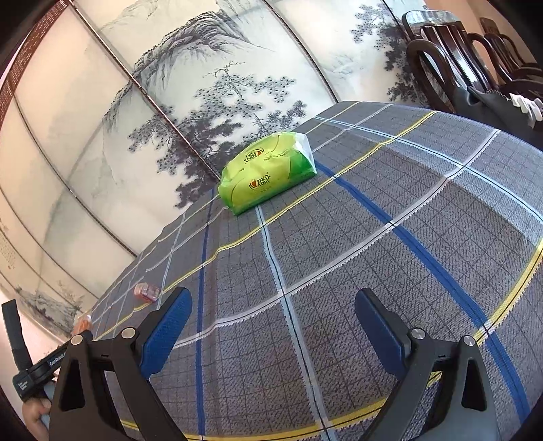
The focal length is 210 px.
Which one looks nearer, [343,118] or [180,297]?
[180,297]

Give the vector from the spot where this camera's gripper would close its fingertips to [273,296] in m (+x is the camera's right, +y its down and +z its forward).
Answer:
(0.000, 0.019, 0.041)

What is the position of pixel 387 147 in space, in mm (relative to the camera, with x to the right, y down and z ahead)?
(140, -100, 213)

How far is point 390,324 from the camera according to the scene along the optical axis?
0.233ft

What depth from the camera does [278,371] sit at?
11.9 cm

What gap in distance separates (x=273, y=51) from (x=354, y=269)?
686 millimetres

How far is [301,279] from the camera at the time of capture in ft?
0.542

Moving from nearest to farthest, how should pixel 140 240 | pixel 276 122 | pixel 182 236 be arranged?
pixel 182 236, pixel 276 122, pixel 140 240

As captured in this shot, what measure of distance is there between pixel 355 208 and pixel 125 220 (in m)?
0.791

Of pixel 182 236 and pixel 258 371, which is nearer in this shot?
pixel 258 371

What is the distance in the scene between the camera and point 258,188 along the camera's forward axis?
27.2 cm

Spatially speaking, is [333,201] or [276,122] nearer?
[333,201]

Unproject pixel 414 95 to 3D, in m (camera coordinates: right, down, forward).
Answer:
(0.619, -0.589, 0.609)

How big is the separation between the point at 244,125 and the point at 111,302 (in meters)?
0.682

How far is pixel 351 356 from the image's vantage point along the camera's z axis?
101 mm

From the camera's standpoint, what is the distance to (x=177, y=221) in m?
0.520

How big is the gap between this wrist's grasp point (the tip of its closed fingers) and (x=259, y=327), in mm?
50

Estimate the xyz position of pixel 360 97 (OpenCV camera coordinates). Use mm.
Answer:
(328, -495, 615)

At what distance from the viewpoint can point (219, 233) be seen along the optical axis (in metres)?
0.309

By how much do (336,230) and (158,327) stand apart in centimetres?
15.6

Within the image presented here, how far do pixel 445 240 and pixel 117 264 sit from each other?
1.048 metres

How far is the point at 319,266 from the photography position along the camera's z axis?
0.164 meters

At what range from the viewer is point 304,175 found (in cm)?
26.0

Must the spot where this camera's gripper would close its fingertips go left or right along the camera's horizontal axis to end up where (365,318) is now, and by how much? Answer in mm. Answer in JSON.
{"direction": "right", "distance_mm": 46}

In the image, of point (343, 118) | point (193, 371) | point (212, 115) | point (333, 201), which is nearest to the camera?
point (193, 371)

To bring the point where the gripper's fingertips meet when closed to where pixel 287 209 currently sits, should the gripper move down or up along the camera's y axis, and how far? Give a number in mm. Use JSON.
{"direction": "up", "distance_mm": 61}

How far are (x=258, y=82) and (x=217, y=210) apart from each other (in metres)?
0.446
